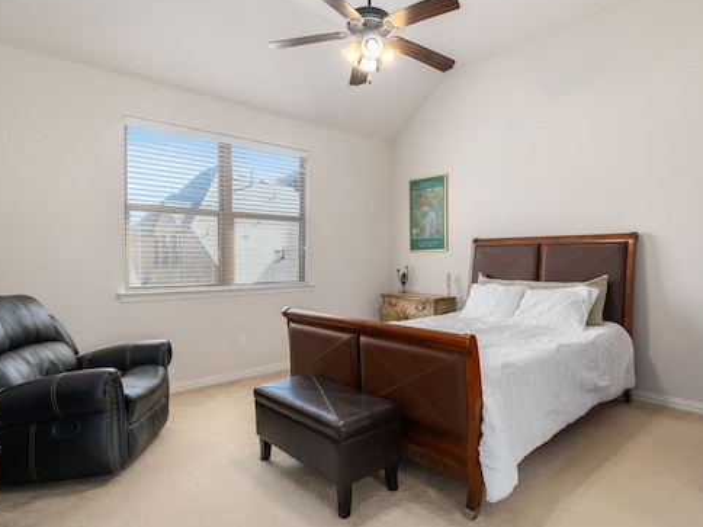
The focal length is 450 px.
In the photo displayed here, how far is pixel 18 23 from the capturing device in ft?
10.9

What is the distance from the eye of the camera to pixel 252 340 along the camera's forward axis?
4670mm

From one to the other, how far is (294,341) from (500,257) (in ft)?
7.43

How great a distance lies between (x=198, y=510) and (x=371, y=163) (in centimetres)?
424

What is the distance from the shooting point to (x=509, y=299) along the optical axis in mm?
3675

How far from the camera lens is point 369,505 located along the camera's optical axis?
2203mm

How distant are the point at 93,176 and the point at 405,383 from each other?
307 centimetres

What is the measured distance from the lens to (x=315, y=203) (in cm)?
510

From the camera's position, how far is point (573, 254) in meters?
3.76

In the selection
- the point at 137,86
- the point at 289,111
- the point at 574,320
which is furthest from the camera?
the point at 289,111

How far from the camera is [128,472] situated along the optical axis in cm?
270

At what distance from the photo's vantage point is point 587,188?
380 cm

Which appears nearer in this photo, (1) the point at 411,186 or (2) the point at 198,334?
(2) the point at 198,334

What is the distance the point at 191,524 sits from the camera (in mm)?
2158

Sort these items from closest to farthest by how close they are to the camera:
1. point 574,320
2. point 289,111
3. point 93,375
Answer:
point 93,375
point 574,320
point 289,111

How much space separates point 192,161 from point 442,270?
2859 mm

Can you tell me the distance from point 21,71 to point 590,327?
15.2ft

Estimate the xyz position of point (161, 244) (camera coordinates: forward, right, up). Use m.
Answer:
(4.21, -1.69, 0.17)

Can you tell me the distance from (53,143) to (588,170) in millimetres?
4367

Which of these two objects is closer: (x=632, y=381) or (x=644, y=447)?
(x=644, y=447)

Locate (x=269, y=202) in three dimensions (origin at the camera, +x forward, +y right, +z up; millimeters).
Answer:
(4870, -855, 650)

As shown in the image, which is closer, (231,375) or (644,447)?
(644,447)

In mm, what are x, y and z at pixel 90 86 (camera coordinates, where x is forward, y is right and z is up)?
(3775, -2046, 1405)
